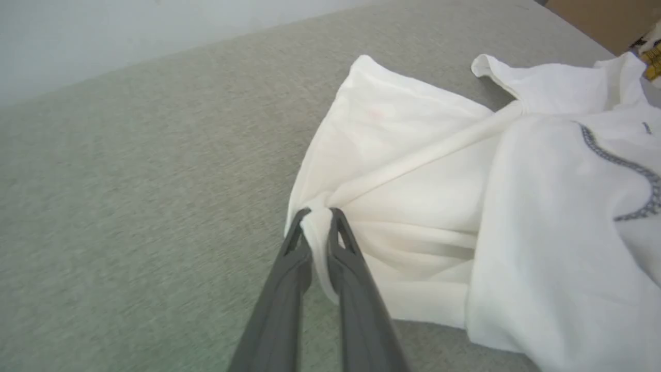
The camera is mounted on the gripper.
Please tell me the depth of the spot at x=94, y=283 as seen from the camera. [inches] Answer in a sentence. The distance between the lens and the spot at x=94, y=283 is 4.5 in.
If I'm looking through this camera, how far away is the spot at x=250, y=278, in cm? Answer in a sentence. The spot at x=250, y=278 is at a depth of 12.3 cm.
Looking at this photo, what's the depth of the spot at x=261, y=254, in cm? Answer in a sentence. The z-distance from the camera to the spot at x=261, y=254 is 13.0 cm.
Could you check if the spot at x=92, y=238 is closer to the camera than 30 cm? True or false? true
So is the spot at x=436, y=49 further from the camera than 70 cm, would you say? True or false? false
